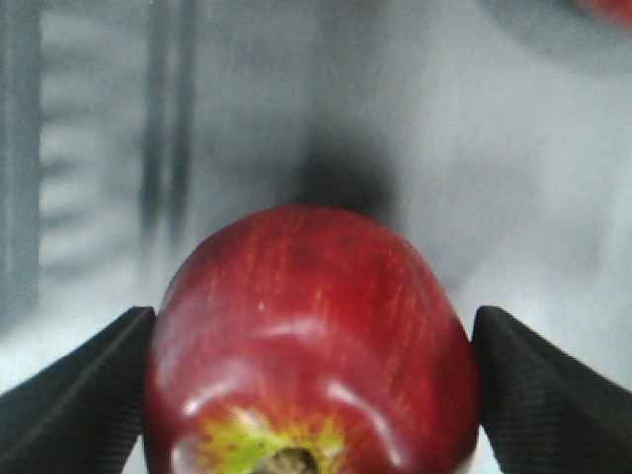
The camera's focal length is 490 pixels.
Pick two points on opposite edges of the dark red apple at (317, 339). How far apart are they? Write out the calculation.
Physical span ≈ 6.3 cm
Edges: (153, 339), (467, 339)
Span in pixels = 467 − 153 = 314 px
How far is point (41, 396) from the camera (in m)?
0.08
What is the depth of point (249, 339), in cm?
8.6
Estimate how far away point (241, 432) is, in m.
0.08
